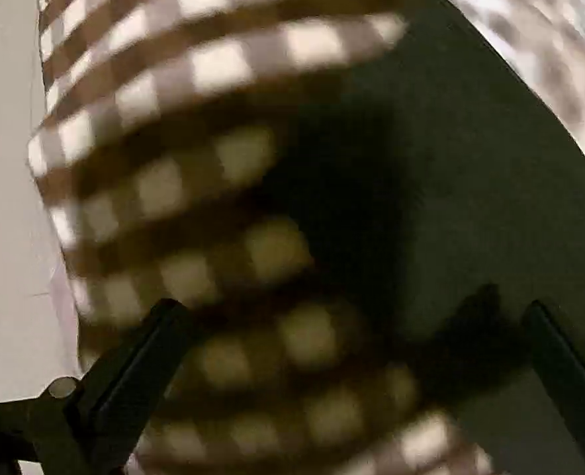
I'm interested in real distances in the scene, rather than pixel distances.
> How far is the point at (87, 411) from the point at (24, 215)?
0.638 metres.
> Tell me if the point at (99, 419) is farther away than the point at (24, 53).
No.
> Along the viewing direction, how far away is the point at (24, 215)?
0.563 metres.
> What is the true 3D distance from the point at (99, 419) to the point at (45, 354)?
0.675 metres.
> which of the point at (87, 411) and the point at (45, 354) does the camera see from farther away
The point at (45, 354).
